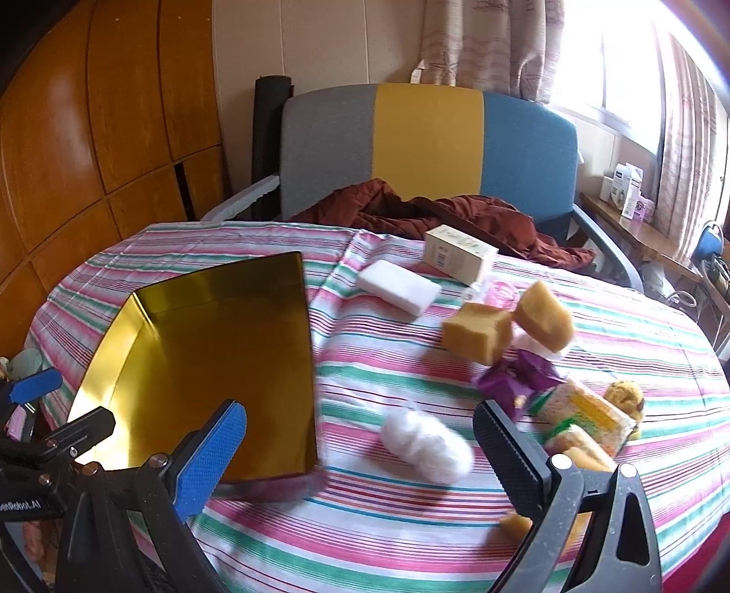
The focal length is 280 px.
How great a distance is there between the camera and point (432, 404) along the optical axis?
0.24 m

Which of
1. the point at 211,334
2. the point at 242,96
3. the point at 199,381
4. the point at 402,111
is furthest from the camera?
the point at 242,96

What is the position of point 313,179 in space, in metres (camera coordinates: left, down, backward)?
(0.174, -0.531, -0.974)

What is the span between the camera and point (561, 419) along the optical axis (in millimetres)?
201

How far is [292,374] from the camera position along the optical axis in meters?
0.27

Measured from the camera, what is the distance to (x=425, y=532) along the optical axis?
0.513 feet

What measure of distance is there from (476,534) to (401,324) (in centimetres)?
23.5

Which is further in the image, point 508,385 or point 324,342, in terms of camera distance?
point 324,342

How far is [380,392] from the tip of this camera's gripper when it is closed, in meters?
0.13

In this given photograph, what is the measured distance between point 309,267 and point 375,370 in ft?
0.71

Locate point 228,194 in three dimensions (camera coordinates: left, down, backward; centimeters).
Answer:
(73.1, -69.7, -134.7)

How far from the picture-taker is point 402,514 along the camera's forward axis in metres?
0.17

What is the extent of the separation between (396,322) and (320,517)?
8.81 inches

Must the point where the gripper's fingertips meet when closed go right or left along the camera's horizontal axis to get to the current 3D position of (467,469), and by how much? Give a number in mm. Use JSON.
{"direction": "right", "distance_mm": 80}

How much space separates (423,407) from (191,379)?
0.25 m

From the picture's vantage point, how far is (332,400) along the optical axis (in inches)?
9.72

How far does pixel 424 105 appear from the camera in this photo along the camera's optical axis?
2.420ft

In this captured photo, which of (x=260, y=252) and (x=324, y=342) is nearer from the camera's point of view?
(x=324, y=342)

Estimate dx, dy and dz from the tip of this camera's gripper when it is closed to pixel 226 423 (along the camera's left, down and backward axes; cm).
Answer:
(5.1, 0.4, 3.6)

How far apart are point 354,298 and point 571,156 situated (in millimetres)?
992

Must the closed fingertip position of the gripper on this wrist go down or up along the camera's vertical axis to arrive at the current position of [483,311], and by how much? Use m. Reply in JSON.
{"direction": "up", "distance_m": 0.043}

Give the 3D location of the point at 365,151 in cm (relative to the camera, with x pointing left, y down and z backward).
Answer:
(-2.3, -59.3, -86.9)

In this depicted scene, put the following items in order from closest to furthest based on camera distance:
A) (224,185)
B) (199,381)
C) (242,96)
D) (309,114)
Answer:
(199,381)
(309,114)
(242,96)
(224,185)

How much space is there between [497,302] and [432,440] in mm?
170

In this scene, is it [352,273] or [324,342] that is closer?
[324,342]

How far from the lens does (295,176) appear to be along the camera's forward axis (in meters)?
0.98

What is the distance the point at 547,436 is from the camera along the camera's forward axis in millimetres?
206
